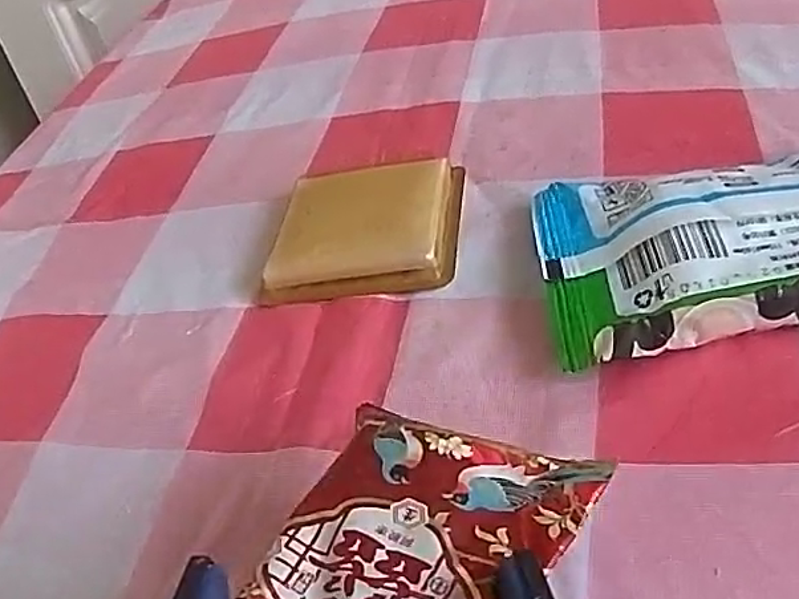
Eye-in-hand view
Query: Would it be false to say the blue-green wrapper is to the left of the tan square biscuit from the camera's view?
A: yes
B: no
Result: A: yes
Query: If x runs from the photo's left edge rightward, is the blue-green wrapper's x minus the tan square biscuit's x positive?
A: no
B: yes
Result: B: yes
